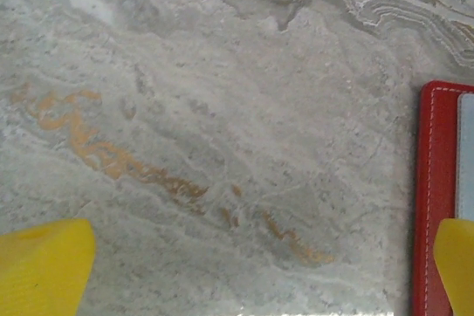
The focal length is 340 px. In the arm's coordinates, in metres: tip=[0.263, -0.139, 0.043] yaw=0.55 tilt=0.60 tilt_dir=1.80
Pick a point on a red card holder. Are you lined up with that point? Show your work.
Red card holder: pixel (436, 175)
Going straight down, the gripper lands at: (246, 217)
Error right in the image ≈ 0.074 m
Error up in the image ≈ 0.015 m
Image right, in the arm's axes = (cos(yaw), sin(yaw)) = (cos(0.55), sin(0.55)) = (0.853, 0.523)
Image up, in the arm's axes = (-sin(yaw), cos(yaw)) = (-0.523, 0.853)
Move = error right · image right + error up · image up = 0.074 · (0.853, 0.523) + 0.015 · (-0.523, 0.853) = (0.055, 0.051) m
Goal = tip + move = (0.263, -0.139) + (0.055, 0.051) = (0.318, -0.088) m
Length of the move = √(0.055² + 0.051²) = 0.075 m
Lined up (within 0.02 m)? 0.075 ≥ 0.02, so no
